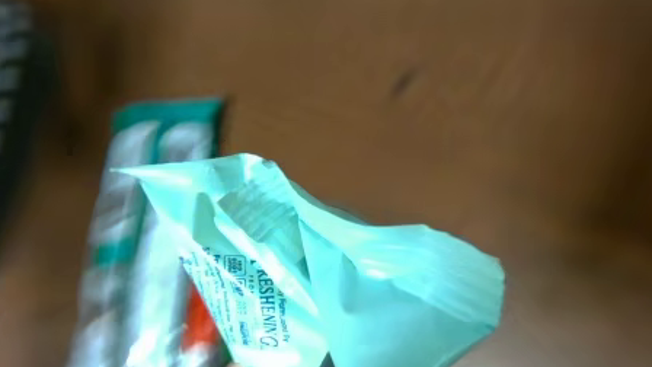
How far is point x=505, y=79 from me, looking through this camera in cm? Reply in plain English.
The z-distance from the camera to point x=505, y=79 is 27.9 cm.

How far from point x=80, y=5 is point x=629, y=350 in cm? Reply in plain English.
The real-world distance between point x=629, y=350 and point x=80, y=5 is approximately 62.2 cm.

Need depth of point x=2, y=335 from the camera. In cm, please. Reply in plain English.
The depth of point x=2, y=335 is 53.9 cm.

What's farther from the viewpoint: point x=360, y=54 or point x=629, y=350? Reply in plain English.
Between point x=629, y=350 and point x=360, y=54, the one that lies farther from the camera is point x=360, y=54.

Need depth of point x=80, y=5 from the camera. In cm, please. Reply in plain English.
Relative to the camera, point x=80, y=5 sits at a depth of 57.1 cm.

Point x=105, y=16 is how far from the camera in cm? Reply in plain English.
From where the picture was taken, point x=105, y=16 is about 53.8 cm away.

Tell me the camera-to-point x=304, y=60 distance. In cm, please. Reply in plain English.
Point x=304, y=60 is at a depth of 37.0 cm.

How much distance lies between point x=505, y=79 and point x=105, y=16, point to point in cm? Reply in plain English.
Point x=105, y=16 lies at a distance from point x=505, y=79 of about 44.4 cm.

